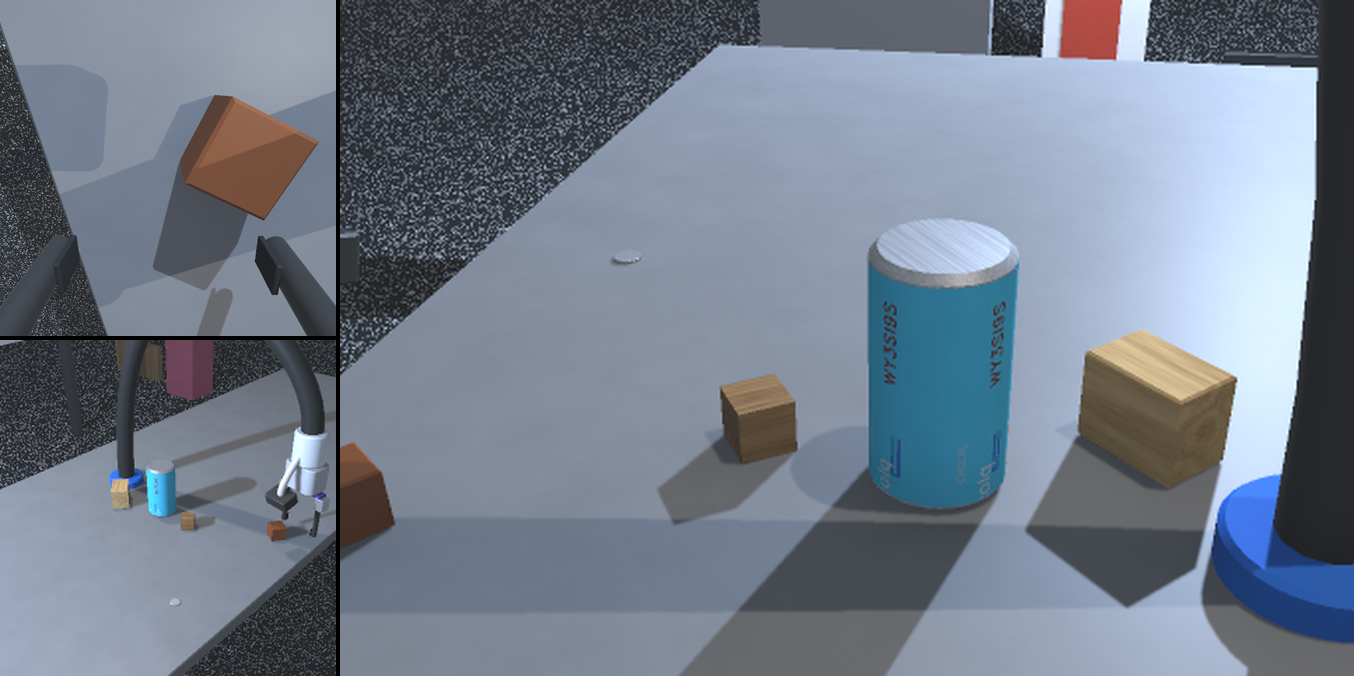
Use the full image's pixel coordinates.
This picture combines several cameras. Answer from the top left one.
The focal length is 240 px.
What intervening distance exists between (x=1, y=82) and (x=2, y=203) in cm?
43.7

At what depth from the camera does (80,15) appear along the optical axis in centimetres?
9.5

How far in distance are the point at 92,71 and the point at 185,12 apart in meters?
0.04

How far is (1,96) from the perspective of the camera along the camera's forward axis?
2.548 ft

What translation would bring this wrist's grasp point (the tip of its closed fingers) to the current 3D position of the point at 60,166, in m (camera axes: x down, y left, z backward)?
(-0.033, 0.050, -0.015)

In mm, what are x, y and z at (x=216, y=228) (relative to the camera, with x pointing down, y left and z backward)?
(31, -24, -124)

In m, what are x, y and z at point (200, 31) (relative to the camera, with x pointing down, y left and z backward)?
(-0.054, -0.013, -0.097)

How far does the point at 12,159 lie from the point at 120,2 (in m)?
0.92

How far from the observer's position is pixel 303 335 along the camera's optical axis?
0.15 metres

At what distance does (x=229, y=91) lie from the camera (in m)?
0.10

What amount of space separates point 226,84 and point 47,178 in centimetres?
89.0

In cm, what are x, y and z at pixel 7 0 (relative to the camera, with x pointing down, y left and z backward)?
(-6.5, 6.3, -9.3)

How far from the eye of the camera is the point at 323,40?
3.90 inches

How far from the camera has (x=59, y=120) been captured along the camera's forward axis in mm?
107

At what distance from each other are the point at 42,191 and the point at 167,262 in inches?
34.60

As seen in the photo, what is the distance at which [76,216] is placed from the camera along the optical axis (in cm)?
12.1

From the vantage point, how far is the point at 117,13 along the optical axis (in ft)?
0.31

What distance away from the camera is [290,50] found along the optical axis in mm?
100

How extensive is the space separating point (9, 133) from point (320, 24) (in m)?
0.94
